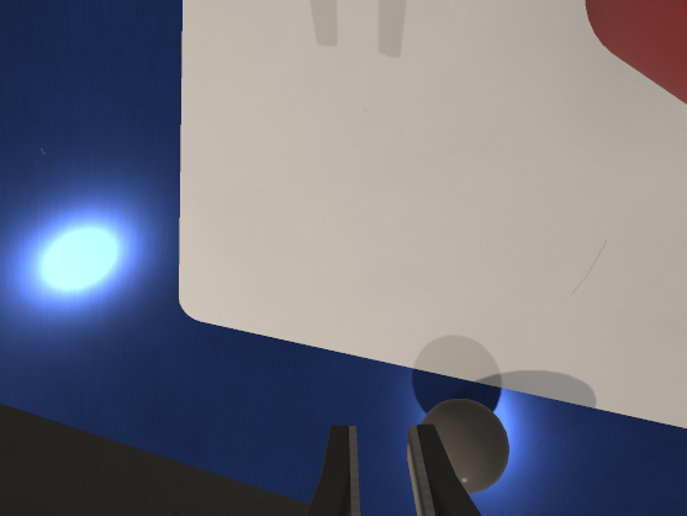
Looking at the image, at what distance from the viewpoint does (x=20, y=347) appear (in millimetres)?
274

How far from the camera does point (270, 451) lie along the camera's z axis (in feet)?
0.906

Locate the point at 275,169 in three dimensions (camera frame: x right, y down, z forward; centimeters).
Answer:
(-2.7, -3.6, 21.2)

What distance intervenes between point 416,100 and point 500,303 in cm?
9.0

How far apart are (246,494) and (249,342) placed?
54.04 inches

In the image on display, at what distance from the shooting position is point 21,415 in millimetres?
1461

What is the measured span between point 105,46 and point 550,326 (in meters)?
0.212

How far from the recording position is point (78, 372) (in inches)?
10.80

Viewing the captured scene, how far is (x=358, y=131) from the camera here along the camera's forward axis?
0.201 metres

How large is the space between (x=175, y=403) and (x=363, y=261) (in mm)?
132

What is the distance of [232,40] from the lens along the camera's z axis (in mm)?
195

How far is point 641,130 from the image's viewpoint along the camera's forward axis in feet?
0.610

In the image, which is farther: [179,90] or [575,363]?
[575,363]

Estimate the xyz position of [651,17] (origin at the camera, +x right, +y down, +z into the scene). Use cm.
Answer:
(5.8, -4.5, 10.0)

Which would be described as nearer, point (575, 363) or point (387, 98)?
point (387, 98)

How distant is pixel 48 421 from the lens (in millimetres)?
1455

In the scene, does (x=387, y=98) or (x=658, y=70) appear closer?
(x=658, y=70)

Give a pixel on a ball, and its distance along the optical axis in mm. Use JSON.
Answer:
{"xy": [471, 441], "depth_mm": 212}
